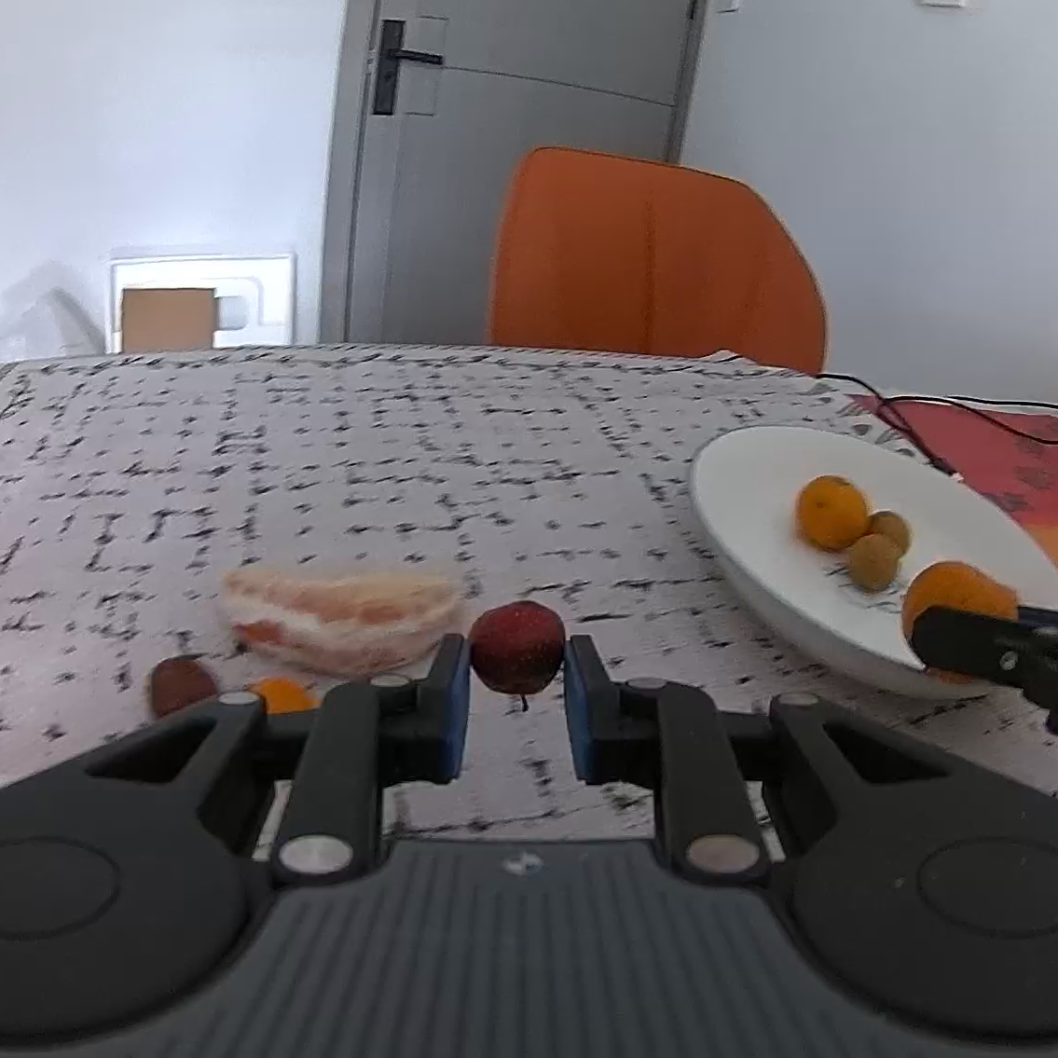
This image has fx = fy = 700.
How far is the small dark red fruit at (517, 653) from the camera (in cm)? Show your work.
True size ≈ 2.1 cm
Opposite edges: (517, 600), (517, 696)
Apparent size = 696 - 600 = 96 px
Depth = focal length * true size / apparent size = 700 * 2.1 / 96 = 15.3 cm
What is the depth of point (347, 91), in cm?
134.1
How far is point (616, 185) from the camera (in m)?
0.76
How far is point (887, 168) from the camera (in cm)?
98.5
